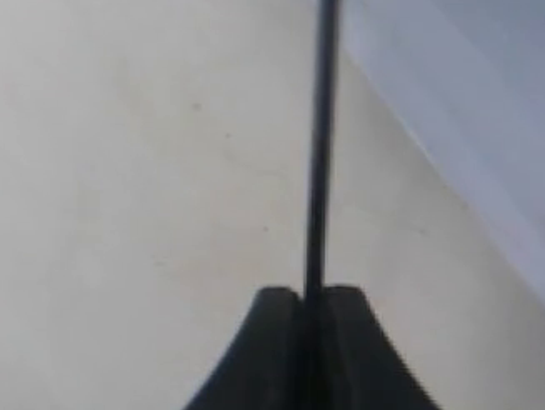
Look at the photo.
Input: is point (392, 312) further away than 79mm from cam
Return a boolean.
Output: True
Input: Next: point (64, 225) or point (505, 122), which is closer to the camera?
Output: Point (505, 122)
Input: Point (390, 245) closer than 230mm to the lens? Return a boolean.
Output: True
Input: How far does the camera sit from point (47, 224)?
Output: Approximately 208mm
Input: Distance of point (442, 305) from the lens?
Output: Approximately 156mm
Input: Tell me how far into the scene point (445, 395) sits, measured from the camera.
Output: Approximately 161mm
